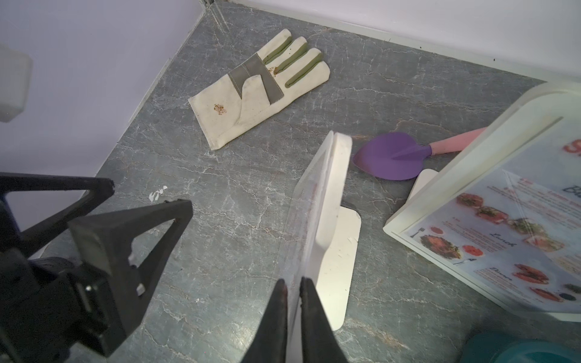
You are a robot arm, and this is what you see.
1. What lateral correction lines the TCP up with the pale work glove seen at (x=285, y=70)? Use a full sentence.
In the left-right direction, the pale work glove seen at (x=285, y=70) is displaced from the claw by 1.6cm to the left.
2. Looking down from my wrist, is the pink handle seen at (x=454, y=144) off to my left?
Nope.
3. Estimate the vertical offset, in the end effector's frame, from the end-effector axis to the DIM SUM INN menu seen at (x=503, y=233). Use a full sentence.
In gripper coordinates, the vertical correction needed to align with the DIM SUM INN menu seen at (x=503, y=233) is 2.7cm down.
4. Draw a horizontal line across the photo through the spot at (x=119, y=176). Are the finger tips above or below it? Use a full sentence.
In the photo, the finger tips are below the spot at (x=119, y=176).
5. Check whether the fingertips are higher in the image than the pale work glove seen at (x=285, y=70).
Nope.
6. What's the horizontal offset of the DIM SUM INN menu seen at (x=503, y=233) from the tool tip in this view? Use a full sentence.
The lateral offset of the DIM SUM INN menu seen at (x=503, y=233) from the gripper fingertips is 17.4cm to the right.
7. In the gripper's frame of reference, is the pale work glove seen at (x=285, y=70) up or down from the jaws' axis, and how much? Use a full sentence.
On the wrist cam picture, the pale work glove seen at (x=285, y=70) is away from where the fingers aim, vertically, by 8.4cm up.
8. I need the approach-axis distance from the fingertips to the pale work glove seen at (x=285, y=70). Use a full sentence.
The forward distance from the fingertips along the approach axis to the pale work glove seen at (x=285, y=70) is 35.9cm.
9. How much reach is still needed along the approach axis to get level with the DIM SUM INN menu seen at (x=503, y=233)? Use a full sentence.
For the fingertips to be even with the DIM SUM INN menu seen at (x=503, y=233), the arm must advance 7.0cm.
